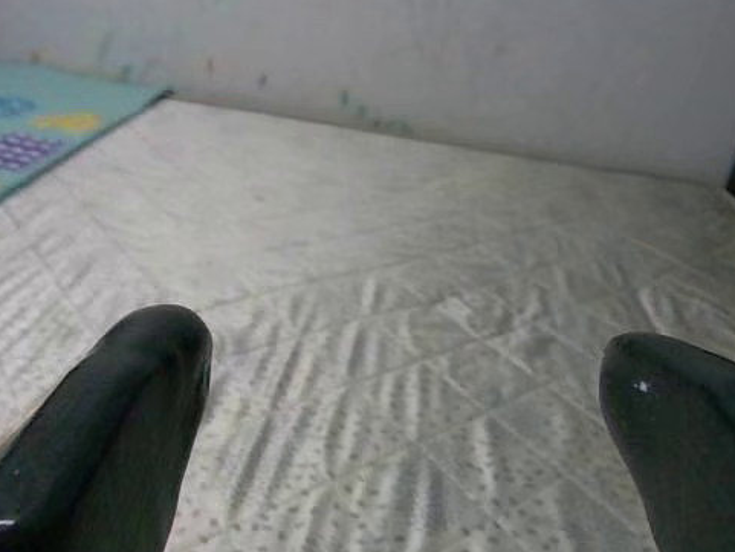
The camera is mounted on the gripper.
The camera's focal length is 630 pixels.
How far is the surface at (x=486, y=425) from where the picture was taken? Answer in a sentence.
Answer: Measured from the camera, the surface at (x=486, y=425) is 574 millimeters away.
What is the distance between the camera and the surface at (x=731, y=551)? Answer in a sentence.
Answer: The estimated depth of the surface at (x=731, y=551) from the camera is 69 millimeters.
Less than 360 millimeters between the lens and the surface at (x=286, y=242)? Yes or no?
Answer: No.
